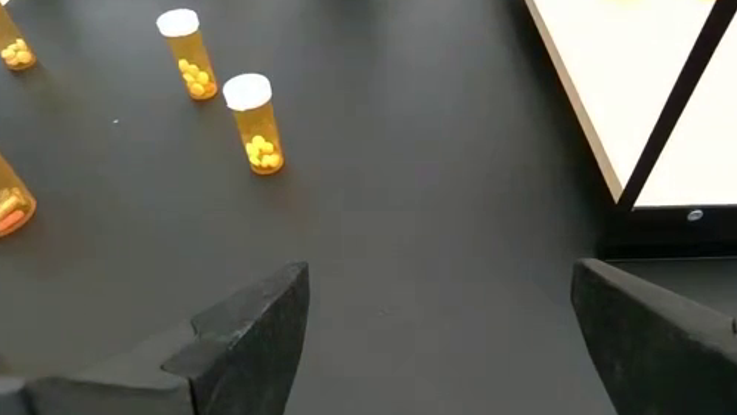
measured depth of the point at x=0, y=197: 282 millimeters
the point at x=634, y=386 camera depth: 81 millimeters
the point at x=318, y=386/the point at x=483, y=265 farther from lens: the point at x=483, y=265
